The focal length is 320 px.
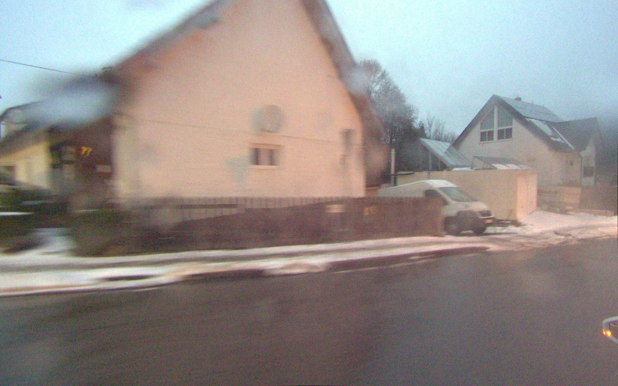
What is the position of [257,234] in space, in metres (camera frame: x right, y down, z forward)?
(-1.32, 0.92, 7.75)

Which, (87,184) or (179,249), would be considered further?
(87,184)

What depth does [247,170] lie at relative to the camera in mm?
9509

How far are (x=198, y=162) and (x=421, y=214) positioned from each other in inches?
272

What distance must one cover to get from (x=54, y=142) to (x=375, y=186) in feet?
50.5

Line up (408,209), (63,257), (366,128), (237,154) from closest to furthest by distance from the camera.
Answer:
(63,257)
(237,154)
(408,209)
(366,128)

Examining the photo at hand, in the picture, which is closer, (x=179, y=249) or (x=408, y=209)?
(x=179, y=249)

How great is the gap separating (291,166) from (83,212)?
19.7 ft

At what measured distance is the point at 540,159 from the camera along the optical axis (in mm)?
29517

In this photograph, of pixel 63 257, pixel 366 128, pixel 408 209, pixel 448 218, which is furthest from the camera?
pixel 366 128

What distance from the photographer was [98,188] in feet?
28.4

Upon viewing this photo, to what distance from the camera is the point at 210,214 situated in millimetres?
7473

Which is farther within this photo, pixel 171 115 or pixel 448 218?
pixel 448 218

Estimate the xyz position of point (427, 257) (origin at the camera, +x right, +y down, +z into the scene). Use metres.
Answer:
(2.82, 1.44, 7.67)

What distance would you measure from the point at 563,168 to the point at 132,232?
37.2m

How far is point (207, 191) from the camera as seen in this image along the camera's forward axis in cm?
854

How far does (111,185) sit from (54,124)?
6.40 m

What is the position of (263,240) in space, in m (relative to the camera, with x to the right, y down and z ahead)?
(-1.20, 1.07, 7.87)

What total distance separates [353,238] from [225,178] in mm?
3949

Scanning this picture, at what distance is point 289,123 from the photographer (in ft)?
35.8

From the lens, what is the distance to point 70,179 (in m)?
10.4

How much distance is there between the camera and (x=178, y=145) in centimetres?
791

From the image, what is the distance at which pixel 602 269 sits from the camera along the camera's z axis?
675 centimetres
